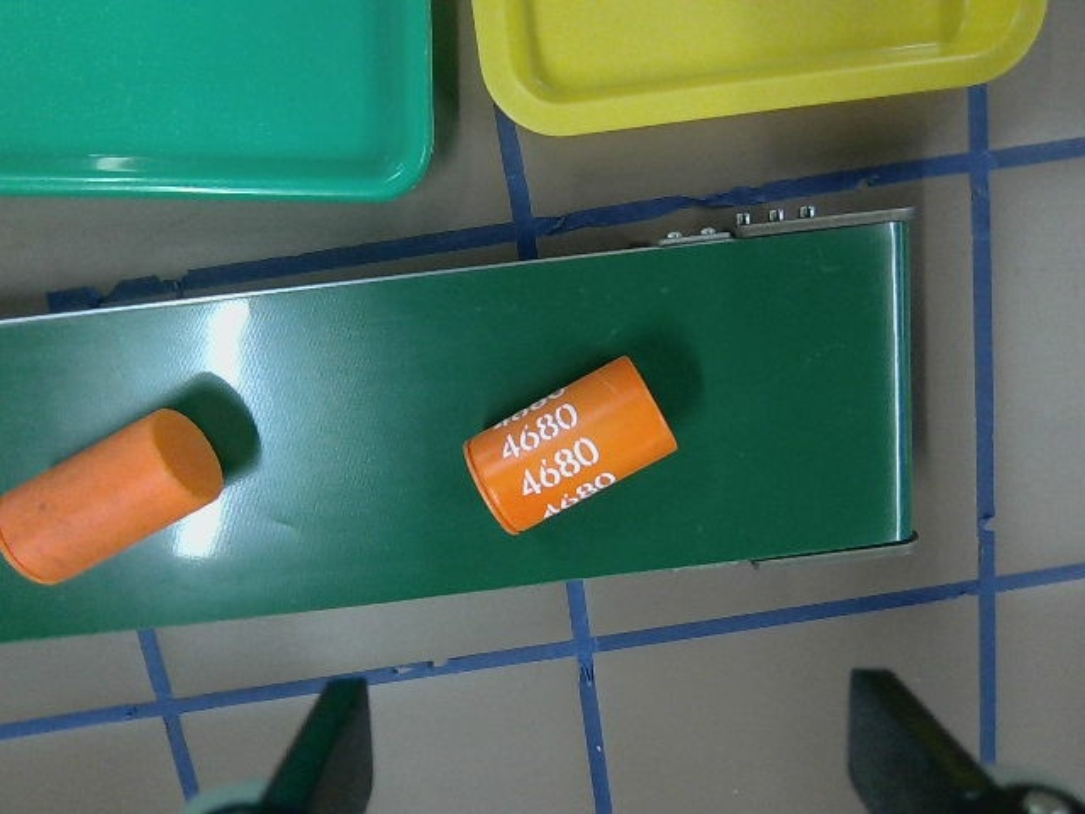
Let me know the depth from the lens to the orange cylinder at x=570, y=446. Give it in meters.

0.329 meters

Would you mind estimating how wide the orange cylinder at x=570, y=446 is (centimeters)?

4.6 centimeters

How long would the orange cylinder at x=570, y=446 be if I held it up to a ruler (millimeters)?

83 millimeters

